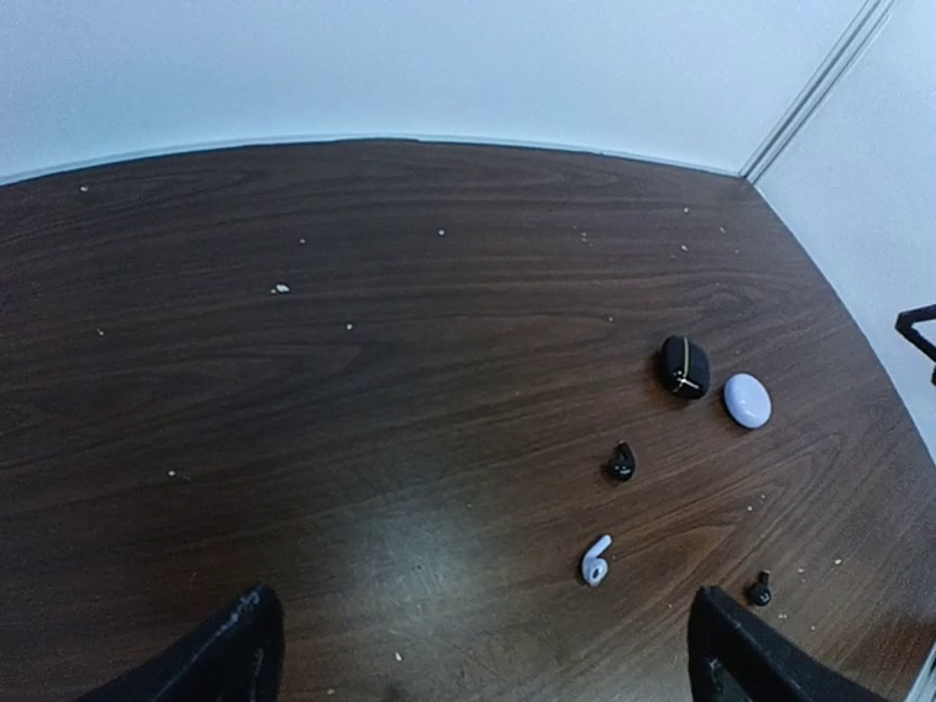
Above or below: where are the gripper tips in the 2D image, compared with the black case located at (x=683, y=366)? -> In the 2D image, the gripper tips are below the black case located at (x=683, y=366).
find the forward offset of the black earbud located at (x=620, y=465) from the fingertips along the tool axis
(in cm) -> Around 19.3 cm to go.
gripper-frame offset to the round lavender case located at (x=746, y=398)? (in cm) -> The hand-frame displacement from the fingertips to the round lavender case located at (x=746, y=398) is 22.0 cm right, 9.2 cm down and 26.9 cm forward.
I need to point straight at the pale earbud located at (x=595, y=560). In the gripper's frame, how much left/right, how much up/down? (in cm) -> Aligning the claw with the pale earbud located at (x=595, y=560) in the tool frame takes 6.5 cm right and 12.9 cm down.
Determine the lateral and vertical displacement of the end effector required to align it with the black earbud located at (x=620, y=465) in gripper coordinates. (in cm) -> The alignment correction needed for the black earbud located at (x=620, y=465) in the gripper's own frame is 8.8 cm right and 10.0 cm down.
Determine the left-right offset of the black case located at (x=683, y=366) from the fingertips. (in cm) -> Roughly 15.3 cm right for the black case located at (x=683, y=366).
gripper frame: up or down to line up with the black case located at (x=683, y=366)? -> In gripper coordinates, pointing straight at the black case located at (x=683, y=366) requires the gripper to move down.
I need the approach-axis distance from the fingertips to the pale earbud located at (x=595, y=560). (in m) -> Estimated 0.136 m.
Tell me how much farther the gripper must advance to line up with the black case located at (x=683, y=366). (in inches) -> Roughly 10.5 in ahead of the tips.
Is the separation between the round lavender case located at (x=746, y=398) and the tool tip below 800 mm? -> Yes.
